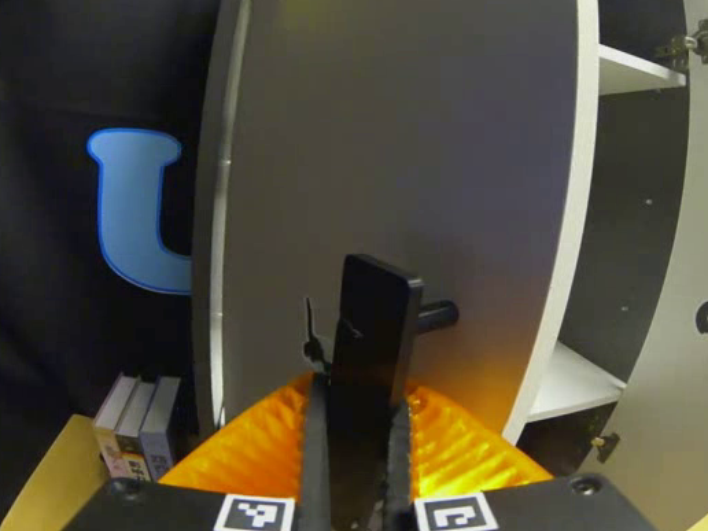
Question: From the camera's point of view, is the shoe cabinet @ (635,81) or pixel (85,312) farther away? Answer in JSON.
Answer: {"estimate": "pixel (85,312)"}

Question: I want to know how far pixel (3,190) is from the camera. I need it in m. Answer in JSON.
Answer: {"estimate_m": 0.504}

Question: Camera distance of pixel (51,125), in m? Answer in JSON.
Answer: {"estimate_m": 0.501}

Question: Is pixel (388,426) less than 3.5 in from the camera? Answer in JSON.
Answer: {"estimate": false}

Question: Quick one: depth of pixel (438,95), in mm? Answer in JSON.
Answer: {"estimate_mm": 141}

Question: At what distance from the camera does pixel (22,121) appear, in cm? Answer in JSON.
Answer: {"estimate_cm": 48.1}

